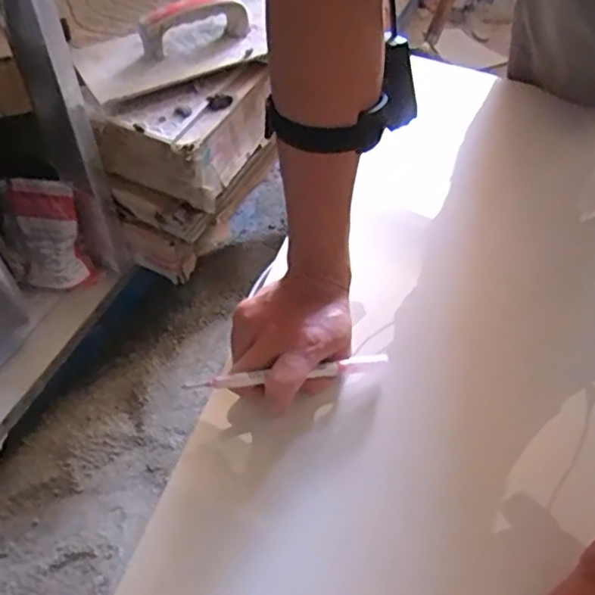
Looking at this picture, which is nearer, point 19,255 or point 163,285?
point 19,255

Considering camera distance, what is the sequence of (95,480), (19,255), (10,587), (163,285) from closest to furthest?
(10,587) < (95,480) < (19,255) < (163,285)

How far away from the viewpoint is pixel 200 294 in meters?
1.107

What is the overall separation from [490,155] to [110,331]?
0.709 m

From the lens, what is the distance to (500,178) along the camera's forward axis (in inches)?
32.00

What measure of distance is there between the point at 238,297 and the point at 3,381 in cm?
42.9

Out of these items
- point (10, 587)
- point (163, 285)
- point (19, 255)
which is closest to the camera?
point (10, 587)

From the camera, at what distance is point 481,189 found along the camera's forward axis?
82.6 centimetres

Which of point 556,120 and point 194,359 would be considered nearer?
point 556,120

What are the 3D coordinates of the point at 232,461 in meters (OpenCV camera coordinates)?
(-0.050, 0.126, 0.461)

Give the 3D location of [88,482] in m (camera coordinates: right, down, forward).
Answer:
(-0.302, 0.267, 0.863)

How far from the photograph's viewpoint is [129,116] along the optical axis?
2.699 ft

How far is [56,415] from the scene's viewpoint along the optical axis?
94.2 centimetres

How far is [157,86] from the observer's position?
0.835m

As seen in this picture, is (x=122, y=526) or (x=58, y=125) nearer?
(x=122, y=526)

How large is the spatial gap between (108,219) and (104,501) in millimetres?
419

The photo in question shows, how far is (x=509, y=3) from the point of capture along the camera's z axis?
1924mm

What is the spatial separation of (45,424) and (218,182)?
0.460m

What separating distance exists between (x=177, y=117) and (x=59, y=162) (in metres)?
0.236

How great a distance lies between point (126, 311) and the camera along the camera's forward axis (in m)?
1.112

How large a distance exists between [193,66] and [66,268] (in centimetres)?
36.1

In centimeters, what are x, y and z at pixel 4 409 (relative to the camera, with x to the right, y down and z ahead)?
(-41.4, 15.9, 84.8)

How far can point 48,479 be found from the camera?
2.840 ft
